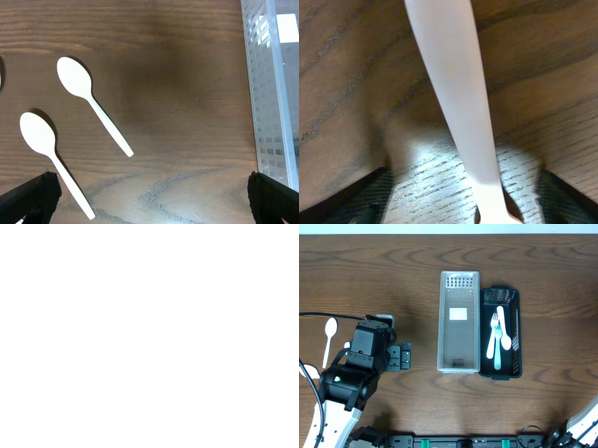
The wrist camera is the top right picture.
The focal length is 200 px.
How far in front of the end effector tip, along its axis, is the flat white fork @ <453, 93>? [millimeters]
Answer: 6 mm.
